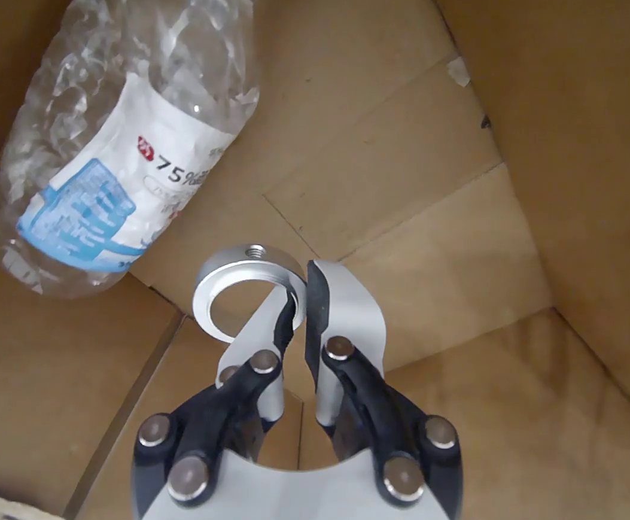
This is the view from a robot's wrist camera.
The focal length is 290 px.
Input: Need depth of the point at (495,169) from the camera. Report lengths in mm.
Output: Looks like 148 millimetres.
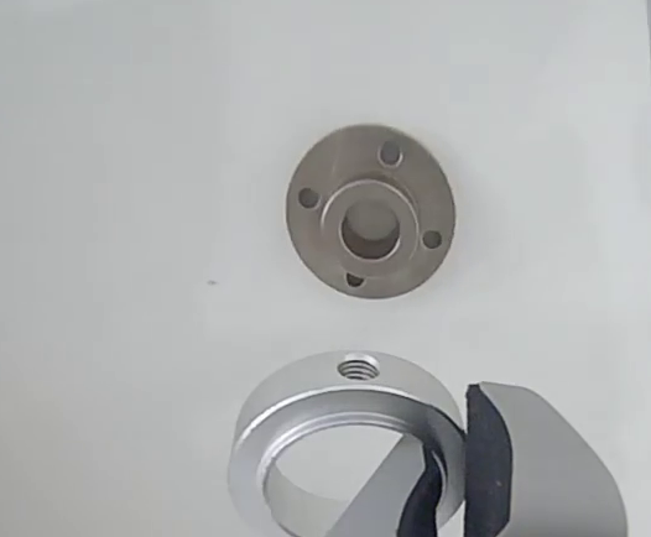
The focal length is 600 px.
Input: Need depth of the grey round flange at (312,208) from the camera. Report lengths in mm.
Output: Looks like 203 millimetres.
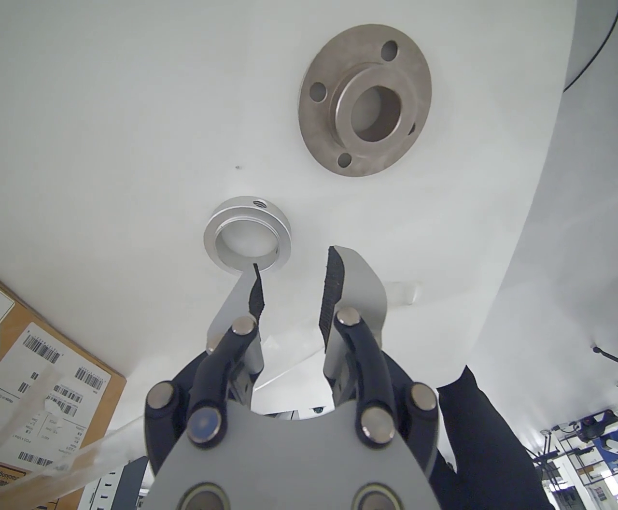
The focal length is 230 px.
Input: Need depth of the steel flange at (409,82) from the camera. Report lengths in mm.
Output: Looks like 75 millimetres.
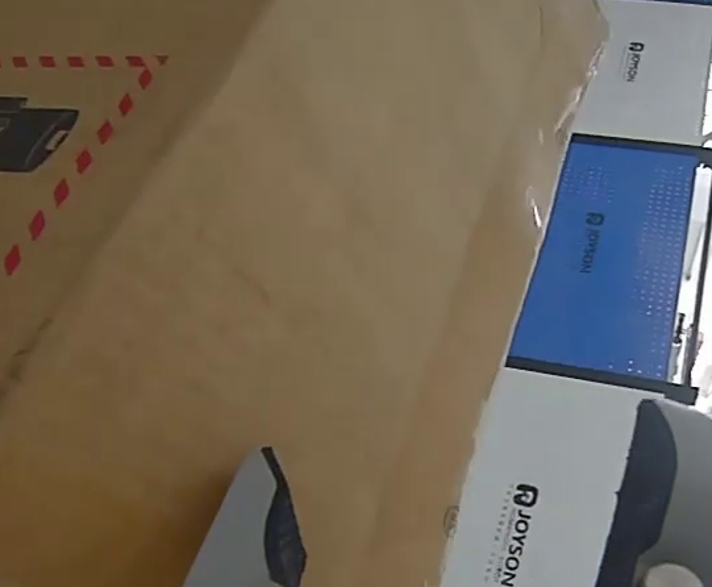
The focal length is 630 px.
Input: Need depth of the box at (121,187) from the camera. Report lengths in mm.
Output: Looks like 138 millimetres.
